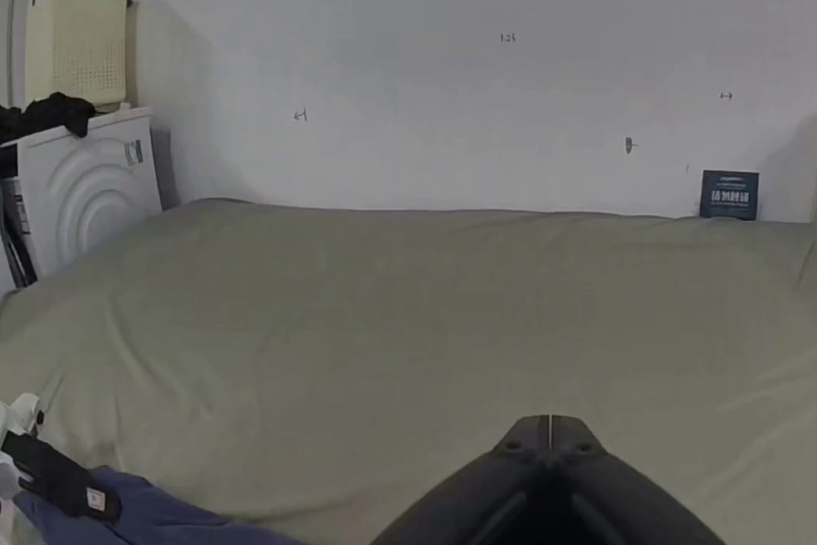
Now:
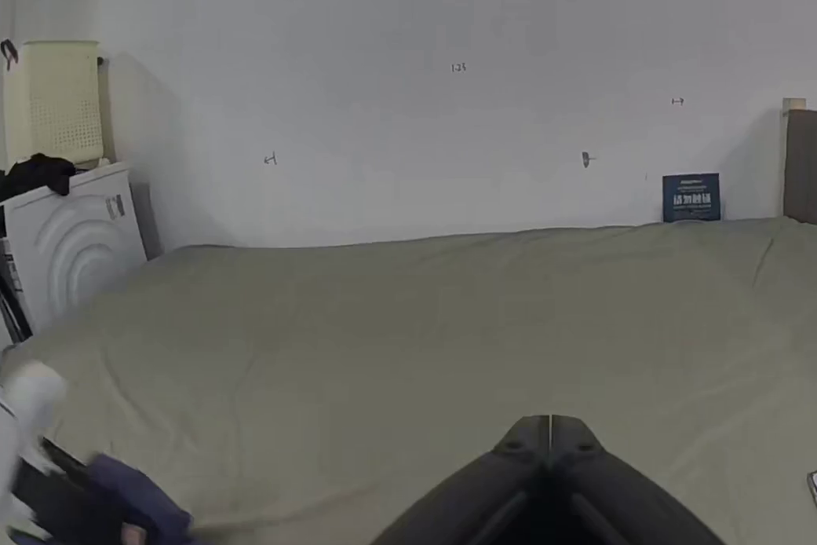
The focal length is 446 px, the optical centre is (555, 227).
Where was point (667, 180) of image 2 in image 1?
[707, 174]
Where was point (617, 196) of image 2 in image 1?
[654, 187]
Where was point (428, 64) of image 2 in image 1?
[475, 32]
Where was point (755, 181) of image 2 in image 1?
[794, 184]
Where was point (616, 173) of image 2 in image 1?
[656, 163]
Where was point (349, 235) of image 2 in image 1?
[376, 201]
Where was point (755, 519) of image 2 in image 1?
[809, 528]
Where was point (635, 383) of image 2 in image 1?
[686, 380]
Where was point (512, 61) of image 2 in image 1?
[563, 38]
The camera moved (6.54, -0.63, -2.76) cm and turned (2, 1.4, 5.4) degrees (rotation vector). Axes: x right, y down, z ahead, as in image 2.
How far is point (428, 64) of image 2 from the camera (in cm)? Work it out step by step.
Match in image 1: (475, 32)
Lens distortion: too large to triangulate
Estimated depth: about 116.2 cm
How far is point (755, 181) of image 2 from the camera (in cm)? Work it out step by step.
Match in image 1: (794, 184)
Lens distortion: too large to triangulate
Estimated depth: about 127.9 cm
